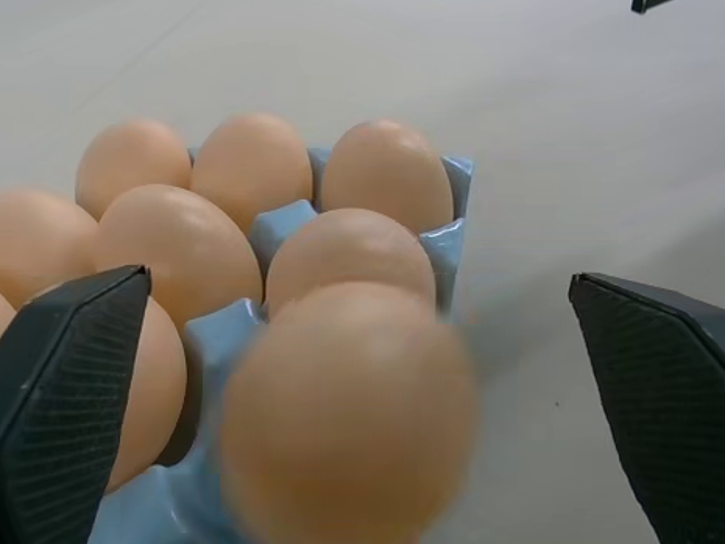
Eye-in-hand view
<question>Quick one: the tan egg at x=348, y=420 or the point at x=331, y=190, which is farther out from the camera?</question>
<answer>The point at x=331, y=190</answer>
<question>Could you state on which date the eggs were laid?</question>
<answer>The photo does not show when the eggs were laid, so I cannot tell.</answer>
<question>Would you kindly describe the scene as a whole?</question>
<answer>Several light brown eggs are gathered on the left and in the middle of the view, resting in a blue, molded tray on a pale, plain surface. The egg nearest the camera is blurred. Dark, ridged gripper fingers extend into view from the left and right edges.</answer>
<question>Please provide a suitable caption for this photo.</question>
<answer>Brown eggs in a blue tray, viewed between two dark gripper fingers.</answer>
